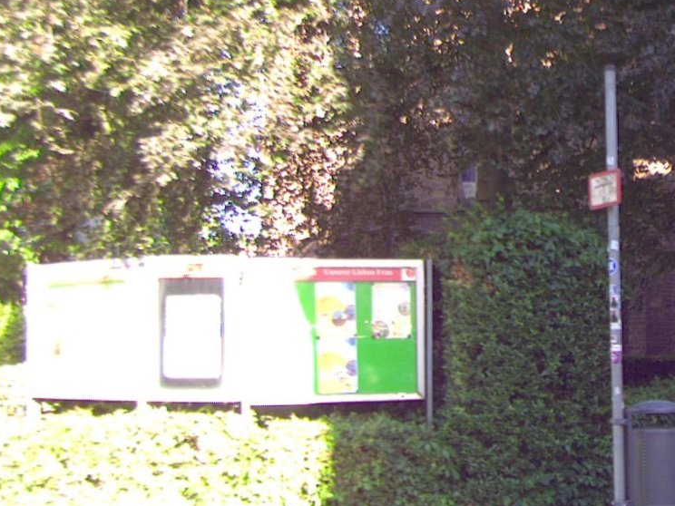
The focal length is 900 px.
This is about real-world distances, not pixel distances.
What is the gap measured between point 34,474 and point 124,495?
1.02m

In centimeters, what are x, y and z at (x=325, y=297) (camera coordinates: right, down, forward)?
(-8, 34, 713)

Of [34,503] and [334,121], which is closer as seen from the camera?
[334,121]

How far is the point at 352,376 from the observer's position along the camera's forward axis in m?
7.09

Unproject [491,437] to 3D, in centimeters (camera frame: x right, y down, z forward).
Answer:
(115, 134, 667)

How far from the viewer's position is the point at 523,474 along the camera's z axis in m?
6.54

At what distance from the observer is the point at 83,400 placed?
831 centimetres

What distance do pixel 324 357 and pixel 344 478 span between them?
3.25 ft

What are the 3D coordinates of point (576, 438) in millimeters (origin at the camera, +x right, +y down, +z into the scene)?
(1837, 1382, 6734)

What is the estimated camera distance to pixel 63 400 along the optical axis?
26.9 feet

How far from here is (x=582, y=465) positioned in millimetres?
6699

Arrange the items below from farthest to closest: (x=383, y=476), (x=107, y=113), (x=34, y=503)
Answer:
(x=107, y=113)
(x=34, y=503)
(x=383, y=476)

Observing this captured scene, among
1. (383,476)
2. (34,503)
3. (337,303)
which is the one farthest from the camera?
(34,503)

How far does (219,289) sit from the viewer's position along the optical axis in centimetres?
710

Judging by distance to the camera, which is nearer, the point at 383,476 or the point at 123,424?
the point at 383,476

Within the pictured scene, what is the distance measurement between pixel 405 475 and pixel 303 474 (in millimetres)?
725

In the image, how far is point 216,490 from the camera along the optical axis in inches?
265

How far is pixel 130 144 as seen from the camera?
35.3 ft

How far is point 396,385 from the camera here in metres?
7.04

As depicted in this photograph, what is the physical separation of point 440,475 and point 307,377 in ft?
4.17

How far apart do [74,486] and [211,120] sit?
302 cm

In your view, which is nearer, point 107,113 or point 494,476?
point 494,476

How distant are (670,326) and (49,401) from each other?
20.9m
